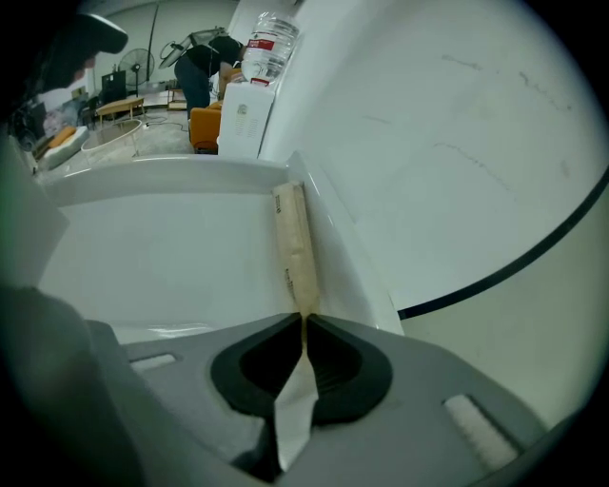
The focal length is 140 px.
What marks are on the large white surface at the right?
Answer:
It has a few faint, dark scuffs or scribbled lines.
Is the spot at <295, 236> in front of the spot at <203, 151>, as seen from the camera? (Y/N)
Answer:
Y.
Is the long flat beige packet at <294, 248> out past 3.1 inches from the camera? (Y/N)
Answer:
Y.
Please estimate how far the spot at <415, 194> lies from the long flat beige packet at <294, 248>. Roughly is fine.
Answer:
4 inches.
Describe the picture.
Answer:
A fisheye view shows a gripper holding the end of a long beige packet in a white tray, with a person bending over near an orange chair in the background.
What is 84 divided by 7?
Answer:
84 divided by 7 is 12.
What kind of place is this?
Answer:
It looks like an indoor room with white walls, some furniture and a standing fan in the background.
